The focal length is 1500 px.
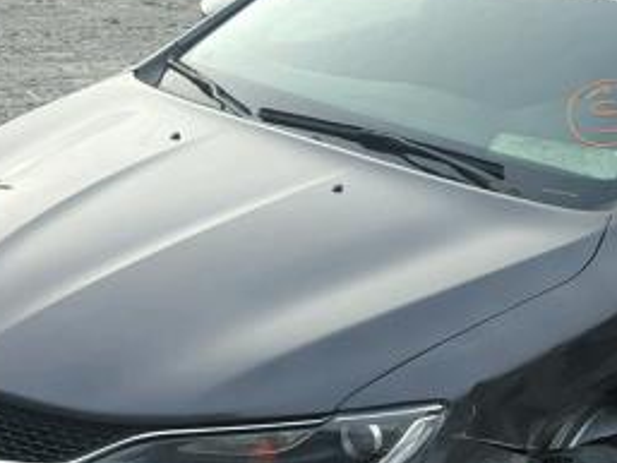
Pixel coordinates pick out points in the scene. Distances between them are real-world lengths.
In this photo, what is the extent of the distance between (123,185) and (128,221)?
8.8 inches

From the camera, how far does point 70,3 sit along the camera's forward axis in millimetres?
15185

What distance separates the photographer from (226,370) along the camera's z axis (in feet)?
9.72

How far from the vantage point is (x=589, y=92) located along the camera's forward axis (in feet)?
12.8

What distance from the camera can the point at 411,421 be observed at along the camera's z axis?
2.94m

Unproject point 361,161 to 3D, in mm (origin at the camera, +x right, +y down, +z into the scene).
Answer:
(134, -175, 3802)

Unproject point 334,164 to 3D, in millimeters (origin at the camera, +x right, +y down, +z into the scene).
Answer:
(68, -168, 3793)

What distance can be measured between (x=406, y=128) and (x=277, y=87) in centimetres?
50

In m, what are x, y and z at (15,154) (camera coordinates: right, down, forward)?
(-0.76, -0.20, 4.05)

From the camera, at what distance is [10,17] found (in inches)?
542

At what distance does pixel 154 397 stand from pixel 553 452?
0.88m

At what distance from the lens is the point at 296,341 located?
9.91 ft

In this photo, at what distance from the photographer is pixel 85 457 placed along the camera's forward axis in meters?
2.91

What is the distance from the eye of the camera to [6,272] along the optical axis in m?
3.33

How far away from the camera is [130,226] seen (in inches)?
138

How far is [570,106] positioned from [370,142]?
1.74ft
